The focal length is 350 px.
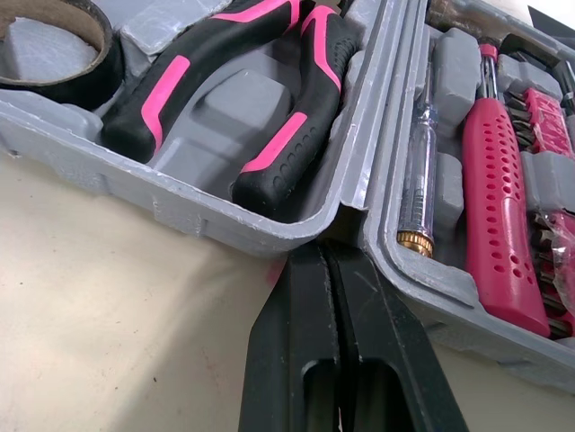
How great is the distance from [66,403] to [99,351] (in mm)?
11

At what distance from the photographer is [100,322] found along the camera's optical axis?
82 mm

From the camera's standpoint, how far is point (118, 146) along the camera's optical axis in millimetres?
83

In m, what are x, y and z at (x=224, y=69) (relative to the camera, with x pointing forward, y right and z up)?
(0.110, -0.021, 0.046)

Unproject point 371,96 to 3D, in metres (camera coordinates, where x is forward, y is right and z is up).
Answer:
(0.105, 0.024, 0.036)

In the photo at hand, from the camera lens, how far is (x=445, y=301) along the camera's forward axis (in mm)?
77

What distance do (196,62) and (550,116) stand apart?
0.145m

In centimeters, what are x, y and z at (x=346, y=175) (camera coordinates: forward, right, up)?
(8.4, 1.4, 1.0)

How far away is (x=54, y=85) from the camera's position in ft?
0.268

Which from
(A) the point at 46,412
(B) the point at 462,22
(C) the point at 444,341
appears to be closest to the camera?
(A) the point at 46,412

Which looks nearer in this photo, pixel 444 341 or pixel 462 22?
pixel 444 341

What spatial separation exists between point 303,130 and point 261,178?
2.0 centimetres

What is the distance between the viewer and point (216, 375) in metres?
0.082

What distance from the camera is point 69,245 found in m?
0.087

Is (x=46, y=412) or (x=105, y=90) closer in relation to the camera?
(x=46, y=412)

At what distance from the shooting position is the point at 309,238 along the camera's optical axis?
0.249ft

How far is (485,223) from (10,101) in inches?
4.78

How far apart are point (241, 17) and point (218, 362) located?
0.100 m

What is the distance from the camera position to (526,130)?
143 millimetres

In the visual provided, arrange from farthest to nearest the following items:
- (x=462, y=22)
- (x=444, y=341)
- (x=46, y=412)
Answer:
(x=462, y=22)
(x=444, y=341)
(x=46, y=412)

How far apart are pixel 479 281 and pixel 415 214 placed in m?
0.023

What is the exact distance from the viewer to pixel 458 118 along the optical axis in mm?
138

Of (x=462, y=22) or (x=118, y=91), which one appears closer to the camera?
(x=118, y=91)
